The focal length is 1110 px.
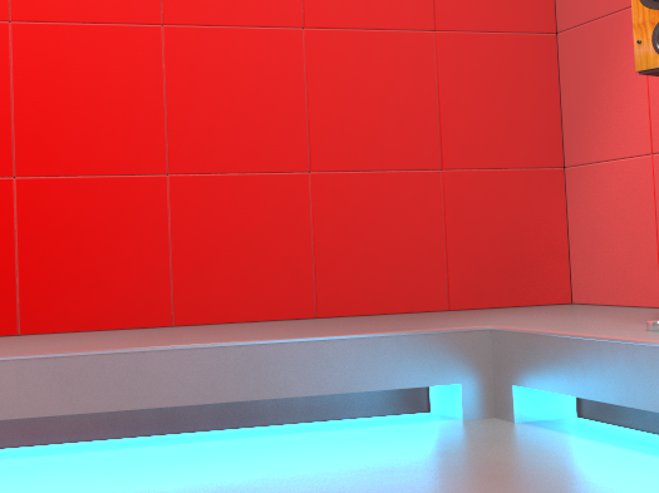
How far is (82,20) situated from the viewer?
354cm

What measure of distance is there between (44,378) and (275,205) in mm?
1276

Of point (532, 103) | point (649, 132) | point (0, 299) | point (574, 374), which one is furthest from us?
point (532, 103)

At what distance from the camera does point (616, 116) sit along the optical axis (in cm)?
388

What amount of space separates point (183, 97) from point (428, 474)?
1741mm

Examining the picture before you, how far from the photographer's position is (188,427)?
3029 millimetres

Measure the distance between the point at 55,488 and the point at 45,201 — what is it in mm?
1368

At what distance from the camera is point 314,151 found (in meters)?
3.82

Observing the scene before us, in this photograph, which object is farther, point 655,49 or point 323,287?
point 323,287

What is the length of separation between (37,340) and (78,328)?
31cm

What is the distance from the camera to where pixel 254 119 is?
3.75 m

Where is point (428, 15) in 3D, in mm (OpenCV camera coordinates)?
(353, -827, 3994)

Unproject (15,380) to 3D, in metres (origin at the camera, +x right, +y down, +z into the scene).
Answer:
(-0.76, 0.33, 2.67)

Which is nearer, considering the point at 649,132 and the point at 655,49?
the point at 655,49

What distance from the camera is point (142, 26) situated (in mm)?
3609

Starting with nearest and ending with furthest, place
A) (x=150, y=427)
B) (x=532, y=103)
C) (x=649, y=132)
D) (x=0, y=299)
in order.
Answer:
1. (x=150, y=427)
2. (x=0, y=299)
3. (x=649, y=132)
4. (x=532, y=103)

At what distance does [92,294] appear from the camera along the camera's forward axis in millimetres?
3531

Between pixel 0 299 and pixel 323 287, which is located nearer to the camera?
pixel 0 299

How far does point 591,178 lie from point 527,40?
564 mm

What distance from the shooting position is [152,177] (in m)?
3.61

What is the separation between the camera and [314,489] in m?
2.26

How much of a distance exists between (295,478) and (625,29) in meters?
2.16

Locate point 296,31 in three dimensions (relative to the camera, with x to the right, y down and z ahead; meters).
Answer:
(-0.11, -0.74, 3.81)
